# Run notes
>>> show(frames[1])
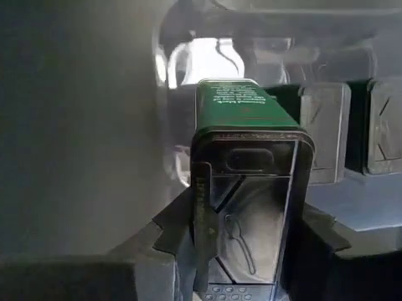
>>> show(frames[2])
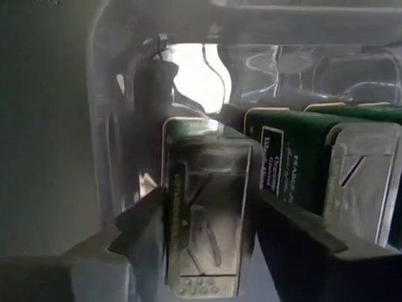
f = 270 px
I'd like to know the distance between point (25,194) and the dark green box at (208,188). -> Around 12cm.
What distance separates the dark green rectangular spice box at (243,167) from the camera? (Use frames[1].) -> 7cm or so.
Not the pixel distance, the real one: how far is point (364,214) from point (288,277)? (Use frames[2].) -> Best guess: 4cm.
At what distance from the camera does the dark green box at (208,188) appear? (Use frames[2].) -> Close to 9cm.
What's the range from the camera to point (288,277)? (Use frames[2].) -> 8cm or so.
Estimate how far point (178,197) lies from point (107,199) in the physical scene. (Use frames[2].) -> Best guess: 9cm.
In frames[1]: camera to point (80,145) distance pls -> 21cm or so.
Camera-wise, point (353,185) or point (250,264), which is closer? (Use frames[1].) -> Point (250,264).
